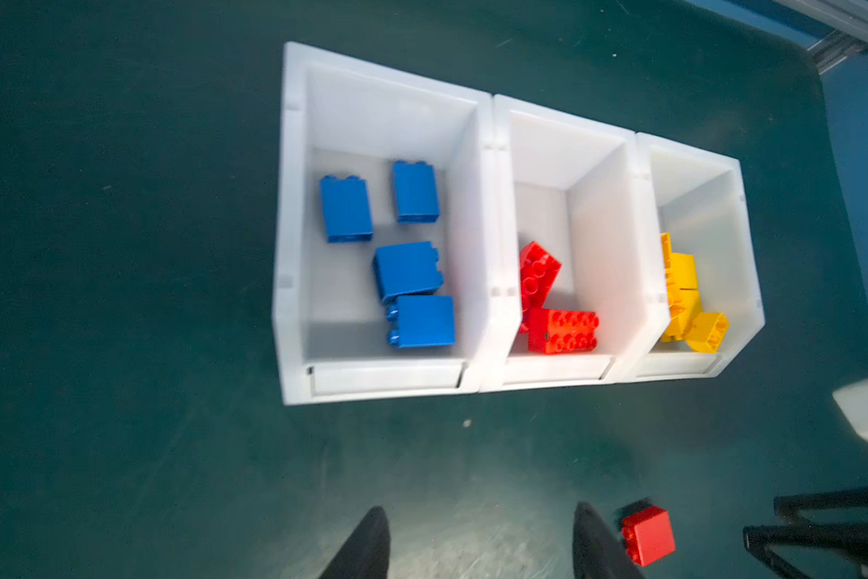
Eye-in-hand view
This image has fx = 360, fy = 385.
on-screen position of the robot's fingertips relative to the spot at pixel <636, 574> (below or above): Above
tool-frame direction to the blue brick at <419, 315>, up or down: Down
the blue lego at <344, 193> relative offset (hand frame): Left by 92 mm, up by 36 mm, forward by 195 mm
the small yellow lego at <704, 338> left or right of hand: Right
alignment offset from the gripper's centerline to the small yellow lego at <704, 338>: Right by 197 mm, down by 81 mm
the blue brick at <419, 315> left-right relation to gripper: Left
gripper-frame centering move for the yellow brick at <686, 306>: Right by 189 mm, down by 65 mm
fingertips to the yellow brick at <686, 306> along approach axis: 227 mm
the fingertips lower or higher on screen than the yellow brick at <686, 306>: Lower
